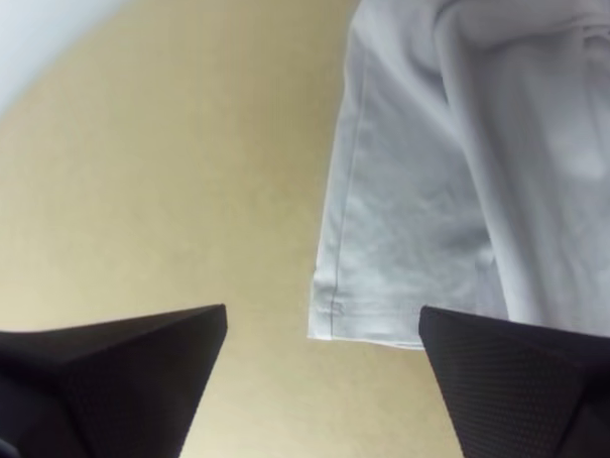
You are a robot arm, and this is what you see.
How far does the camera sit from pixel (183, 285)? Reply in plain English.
Approximately 190 millimeters.
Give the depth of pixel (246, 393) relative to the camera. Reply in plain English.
Roughly 172 millimeters from the viewpoint.
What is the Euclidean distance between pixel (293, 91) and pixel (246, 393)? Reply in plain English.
Best guess: 180 millimeters.
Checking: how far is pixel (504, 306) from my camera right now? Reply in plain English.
It's 159 millimeters away.
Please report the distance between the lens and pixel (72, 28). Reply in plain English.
324 millimeters from the camera.
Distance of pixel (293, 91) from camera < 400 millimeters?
yes
